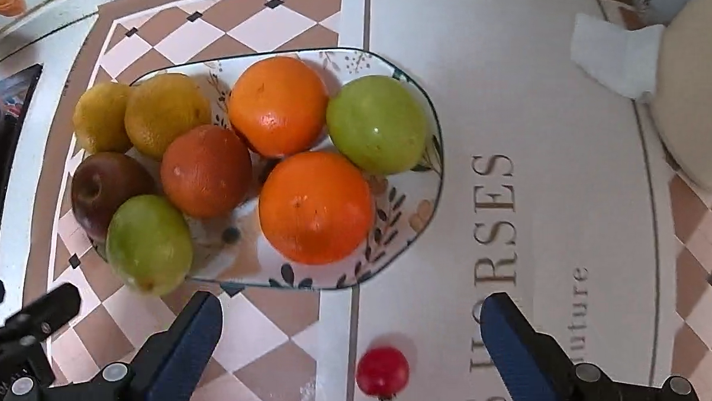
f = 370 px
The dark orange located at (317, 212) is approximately 6 cm in width.
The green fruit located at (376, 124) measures 6 cm across.
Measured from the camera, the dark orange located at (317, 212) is 18 cm away.
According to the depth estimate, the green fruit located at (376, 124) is 19 cm from the camera.
